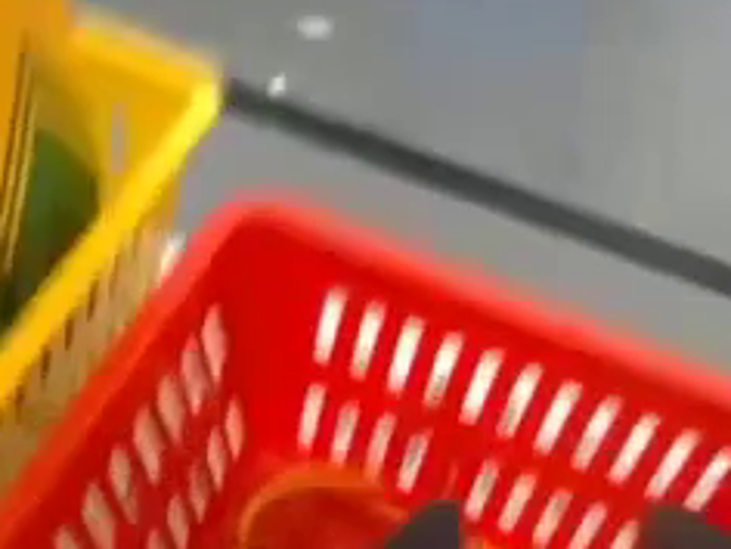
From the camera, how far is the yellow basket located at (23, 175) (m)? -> 0.162 m.
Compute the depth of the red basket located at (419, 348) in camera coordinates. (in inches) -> 6.8 in.
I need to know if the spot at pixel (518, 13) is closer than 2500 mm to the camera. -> Yes.
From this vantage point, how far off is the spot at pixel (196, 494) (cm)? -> 18.2 cm.
